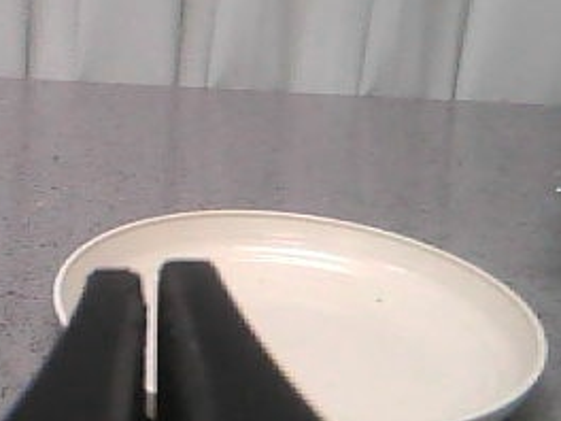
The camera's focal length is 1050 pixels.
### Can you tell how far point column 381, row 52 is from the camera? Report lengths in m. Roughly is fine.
0.89

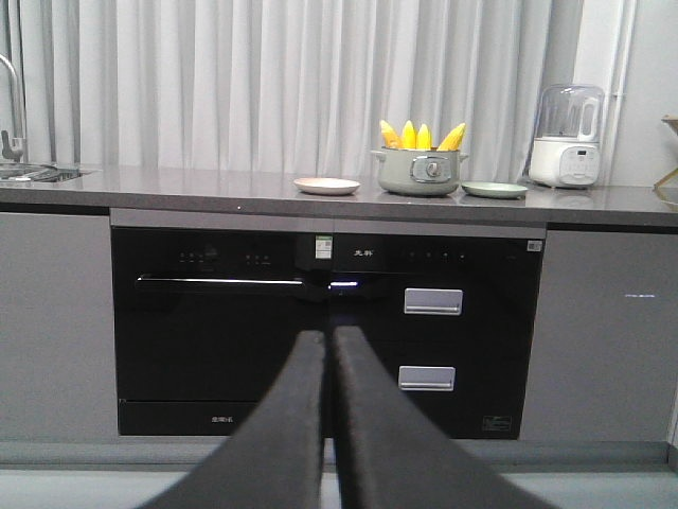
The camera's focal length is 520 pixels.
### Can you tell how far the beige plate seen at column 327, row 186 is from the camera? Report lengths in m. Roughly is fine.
1.58

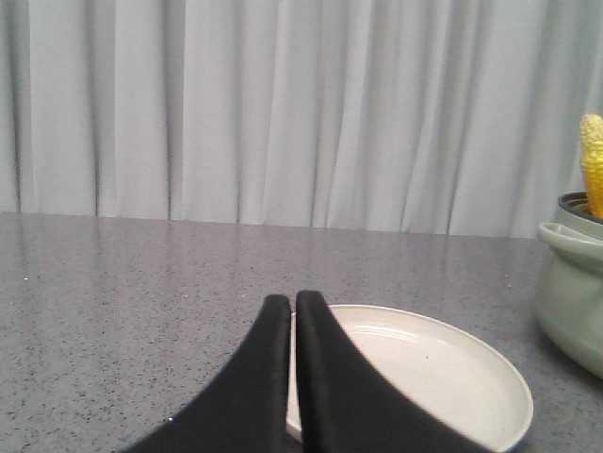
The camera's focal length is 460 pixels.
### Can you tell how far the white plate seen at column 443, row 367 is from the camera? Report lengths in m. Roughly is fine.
0.38

